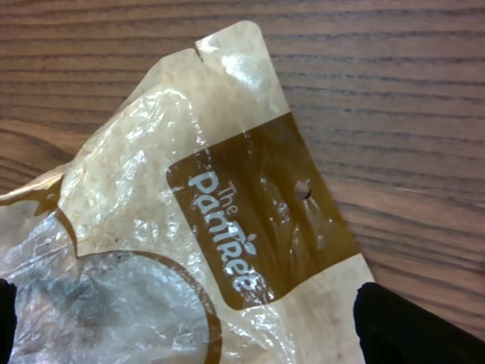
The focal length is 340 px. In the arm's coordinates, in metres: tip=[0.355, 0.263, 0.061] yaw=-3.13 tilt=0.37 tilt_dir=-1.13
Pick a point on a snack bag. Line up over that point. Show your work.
Snack bag: pixel (171, 247)
Spot straight below the gripper: (216, 235)
Offset right in the image ≈ -0.017 m
Offset up in the image ≈ 0.000 m
Image right, in the arm's axes = (cos(yaw), sin(yaw)) = (cos(-3.13), sin(-3.13)) = (-1.000, -0.012)
Image up, in the arm's axes = (-sin(yaw), cos(yaw)) = (0.012, -1.000)
Move = offset right × image right + offset up × image up = -0.017 × (-1.000, -0.012) + 0.000 × (0.012, -1.000) = (0.017, 0.000) m
Target = tip + move = (0.355, 0.263) + (0.017, 0.000) = (0.372, 0.263) m
Distance to move = √(0.017² + 0.000²) = 0.017 m
Already lined up (within 0.02 m)? 0.017 < 0.02, so yes
